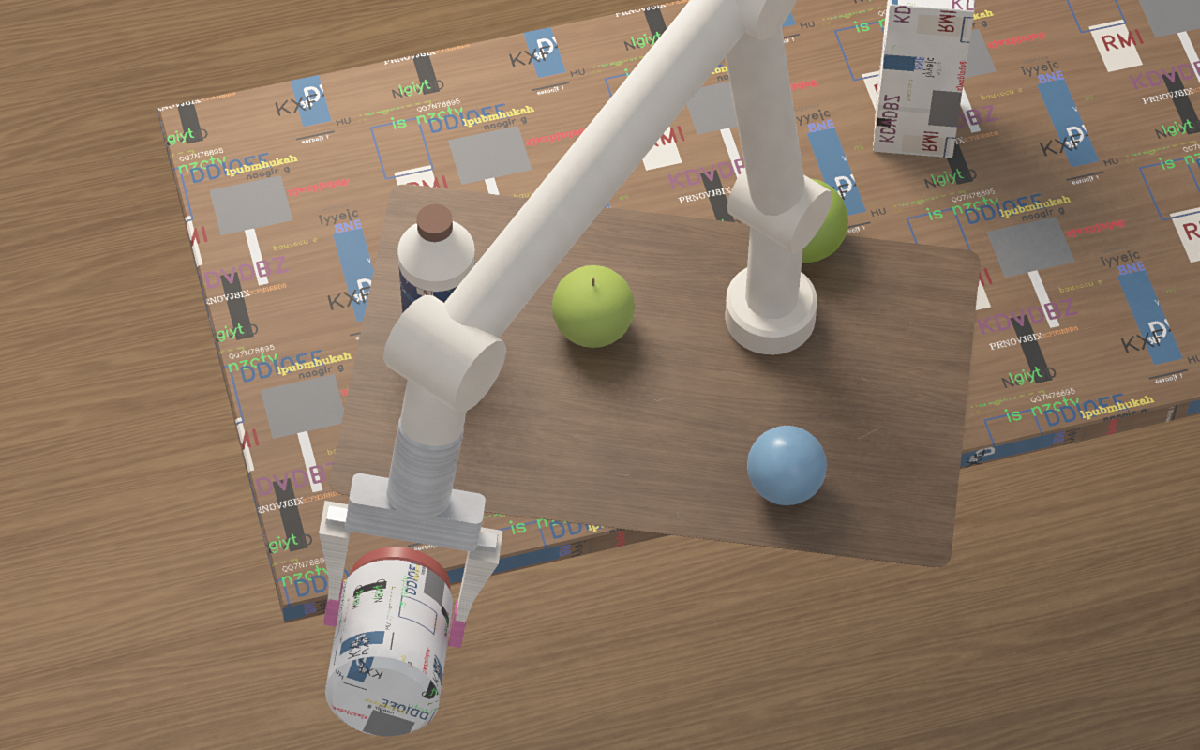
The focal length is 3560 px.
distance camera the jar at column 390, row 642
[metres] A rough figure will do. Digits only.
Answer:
2.7
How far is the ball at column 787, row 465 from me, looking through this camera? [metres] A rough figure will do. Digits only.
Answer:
3.0
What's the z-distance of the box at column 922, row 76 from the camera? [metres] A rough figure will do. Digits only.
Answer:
3.1
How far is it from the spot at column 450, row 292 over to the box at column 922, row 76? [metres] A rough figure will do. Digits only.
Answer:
0.5
